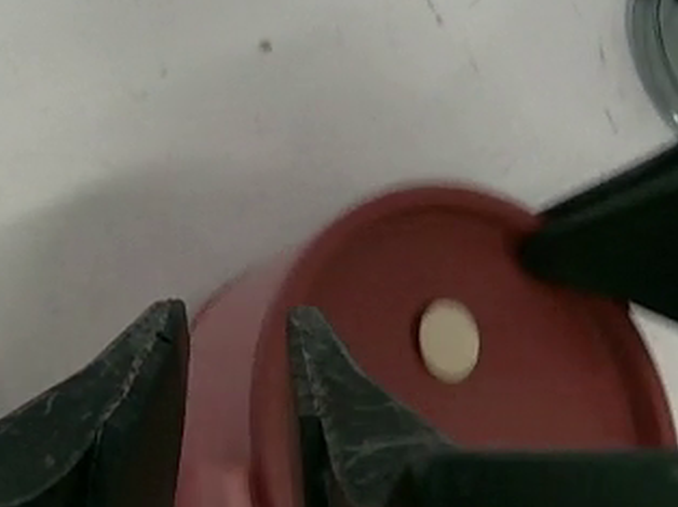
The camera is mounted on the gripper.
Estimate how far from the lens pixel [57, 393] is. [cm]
~10 centimeters
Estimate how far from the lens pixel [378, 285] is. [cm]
~24 centimeters
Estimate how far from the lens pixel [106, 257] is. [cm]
~34 centimeters
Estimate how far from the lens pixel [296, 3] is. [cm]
~42 centimeters
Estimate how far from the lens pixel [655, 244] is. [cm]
~25 centimeters
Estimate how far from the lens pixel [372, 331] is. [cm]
~24 centimeters
